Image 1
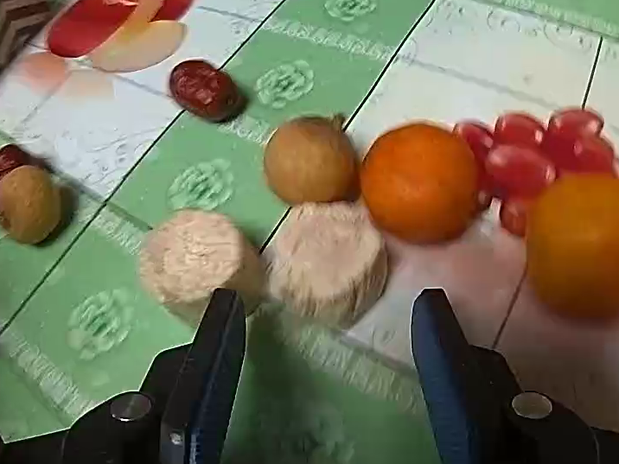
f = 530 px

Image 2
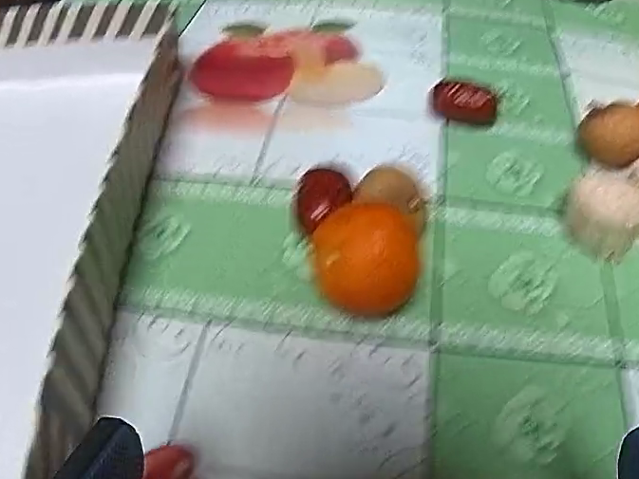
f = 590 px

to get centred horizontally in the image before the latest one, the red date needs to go right.
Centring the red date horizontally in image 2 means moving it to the left.
